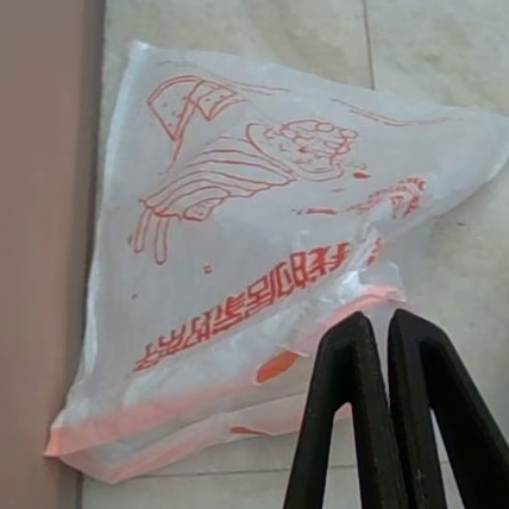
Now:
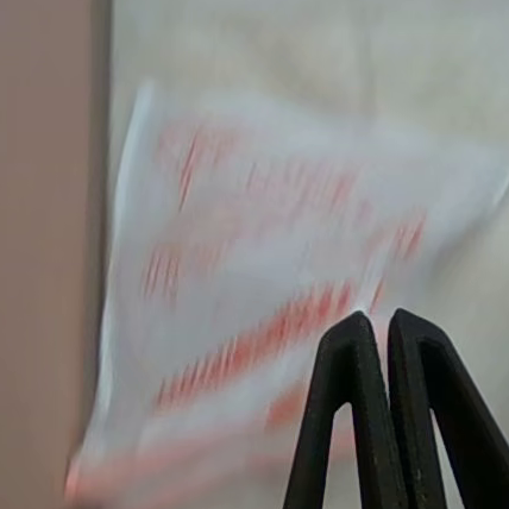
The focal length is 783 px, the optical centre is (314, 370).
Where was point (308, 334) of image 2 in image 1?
[300, 298]
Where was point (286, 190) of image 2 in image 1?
[282, 150]
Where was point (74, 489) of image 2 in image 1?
[56, 449]
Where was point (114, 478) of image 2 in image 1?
[97, 438]
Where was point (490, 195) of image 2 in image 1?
[490, 164]
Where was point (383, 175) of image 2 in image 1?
[382, 139]
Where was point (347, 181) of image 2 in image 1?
[345, 143]
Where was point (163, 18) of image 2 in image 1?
out of view
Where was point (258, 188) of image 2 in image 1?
[254, 146]
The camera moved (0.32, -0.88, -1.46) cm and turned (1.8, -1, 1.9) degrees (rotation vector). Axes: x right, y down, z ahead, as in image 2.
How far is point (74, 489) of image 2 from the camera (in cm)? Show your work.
Match in image 1: (56, 449)
Lens distortion: small
Corrected for the turn = (56, 449) rotated by (-1.8, 1, -1.9) degrees = (73, 482)
Parallax in y = 482 − 489 = -7 px, too small to triangulate
Depth ≈ 57.3 cm
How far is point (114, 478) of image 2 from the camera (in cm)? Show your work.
Match in image 1: (97, 438)
Lens distortion: small
Corrected for the turn = (97, 438) rotated by (-1.8, 1, -1.9) degrees = (114, 469)
Parallax in y = 469 − 478 = -9 px, too small to triangulate
Depth ≈ 55.5 cm
